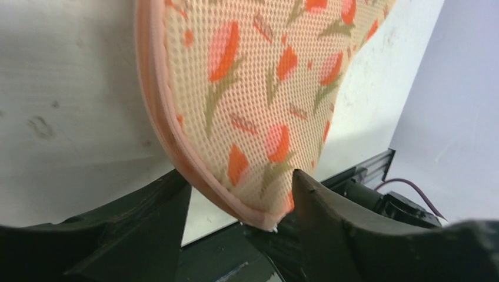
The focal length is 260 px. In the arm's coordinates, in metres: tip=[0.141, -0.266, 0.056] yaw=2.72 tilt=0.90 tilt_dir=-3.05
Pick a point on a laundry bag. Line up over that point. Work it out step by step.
Laundry bag: pixel (245, 60)
Spot straight below the gripper: (239, 173)
Gap right in the image ≈ 0.008 m
Gap up in the image ≈ 0.063 m
Image right, in the arm's axes = (cos(yaw), sin(yaw)) = (cos(2.72), sin(2.72)) = (-0.912, 0.409)
Image up, in the arm's axes = (-sin(yaw), cos(yaw)) = (-0.409, -0.912)
Move = gap right × image right + gap up × image up = 0.008 × (-0.912, 0.409) + 0.063 × (-0.409, -0.912) = (-0.033, -0.054) m
New position = tip + move = (0.141, -0.266) + (-0.033, -0.054) = (0.108, -0.320) m
Length of the move = √((-0.033)² + (-0.054)²) = 0.063 m
Lined up to begin with (within 0.02 m)? 0.063 ≥ 0.02, so no
